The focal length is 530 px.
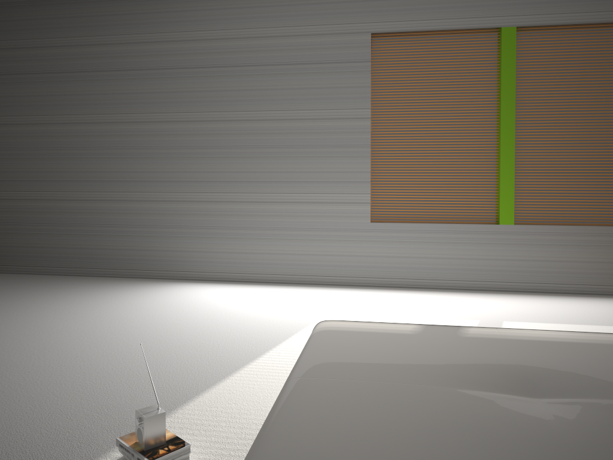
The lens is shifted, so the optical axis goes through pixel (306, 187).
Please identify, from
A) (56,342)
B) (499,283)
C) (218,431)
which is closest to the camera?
(218,431)

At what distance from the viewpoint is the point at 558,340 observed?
2.10m

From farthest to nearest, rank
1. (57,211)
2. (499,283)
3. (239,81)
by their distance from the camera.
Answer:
(57,211)
(239,81)
(499,283)

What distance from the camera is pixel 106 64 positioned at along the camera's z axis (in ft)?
19.3

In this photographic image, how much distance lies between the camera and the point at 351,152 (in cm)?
545

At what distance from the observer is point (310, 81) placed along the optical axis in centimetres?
550

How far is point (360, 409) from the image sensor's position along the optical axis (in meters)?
1.49

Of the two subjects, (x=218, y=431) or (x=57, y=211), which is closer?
(x=218, y=431)

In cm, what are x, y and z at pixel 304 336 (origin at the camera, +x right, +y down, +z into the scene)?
(-2, 107, 383)

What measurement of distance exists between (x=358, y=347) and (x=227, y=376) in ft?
4.38

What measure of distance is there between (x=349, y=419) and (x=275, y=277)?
167 inches

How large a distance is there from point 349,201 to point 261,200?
943 mm

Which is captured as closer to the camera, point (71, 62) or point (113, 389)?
point (113, 389)

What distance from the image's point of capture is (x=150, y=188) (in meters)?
5.84

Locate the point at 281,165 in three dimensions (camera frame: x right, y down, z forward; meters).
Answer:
(-0.26, -0.24, 5.58)

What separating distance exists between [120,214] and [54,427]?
3659 mm

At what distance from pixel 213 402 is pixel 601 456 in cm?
195

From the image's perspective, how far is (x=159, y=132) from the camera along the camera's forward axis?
5801mm

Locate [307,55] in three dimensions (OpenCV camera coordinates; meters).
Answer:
(0.01, -1.37, 5.50)

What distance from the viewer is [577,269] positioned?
201 inches

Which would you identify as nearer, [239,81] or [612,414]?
[612,414]

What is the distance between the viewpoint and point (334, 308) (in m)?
4.61

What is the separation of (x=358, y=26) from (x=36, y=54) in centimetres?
365
